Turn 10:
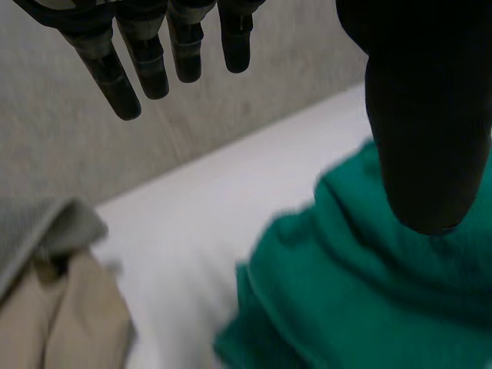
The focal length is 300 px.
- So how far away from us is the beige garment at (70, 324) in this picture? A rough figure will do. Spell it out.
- Twenty-three centimetres
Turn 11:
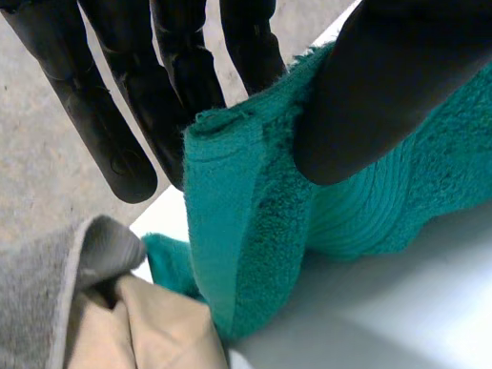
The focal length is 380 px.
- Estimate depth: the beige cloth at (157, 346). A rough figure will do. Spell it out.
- Twenty-three centimetres
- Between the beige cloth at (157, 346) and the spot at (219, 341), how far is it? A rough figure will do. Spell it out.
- Four centimetres
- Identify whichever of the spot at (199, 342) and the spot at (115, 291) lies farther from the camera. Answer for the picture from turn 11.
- The spot at (115, 291)
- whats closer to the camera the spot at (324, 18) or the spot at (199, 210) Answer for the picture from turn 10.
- The spot at (199, 210)
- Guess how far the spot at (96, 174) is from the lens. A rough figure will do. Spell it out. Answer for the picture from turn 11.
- Sixty-nine centimetres
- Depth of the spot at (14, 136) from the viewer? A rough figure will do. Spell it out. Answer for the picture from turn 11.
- Sixty-two centimetres
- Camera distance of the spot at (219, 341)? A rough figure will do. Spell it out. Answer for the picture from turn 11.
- Twenty-six centimetres
